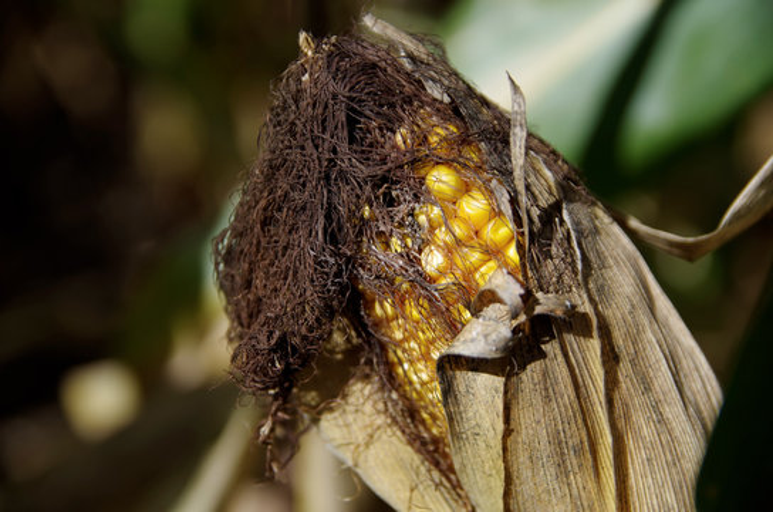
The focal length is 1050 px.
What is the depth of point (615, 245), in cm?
23.5
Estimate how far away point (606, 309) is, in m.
0.230
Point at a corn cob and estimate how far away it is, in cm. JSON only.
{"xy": [442, 266], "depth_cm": 23.2}
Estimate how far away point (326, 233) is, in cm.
23.6
